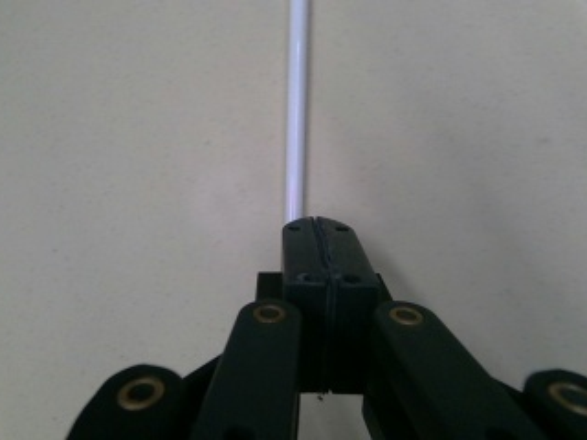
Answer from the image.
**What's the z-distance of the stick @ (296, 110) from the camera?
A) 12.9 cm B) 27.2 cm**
A)

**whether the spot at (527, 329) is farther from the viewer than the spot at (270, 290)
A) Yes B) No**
A)

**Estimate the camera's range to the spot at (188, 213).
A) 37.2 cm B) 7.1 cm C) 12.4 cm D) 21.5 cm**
C)

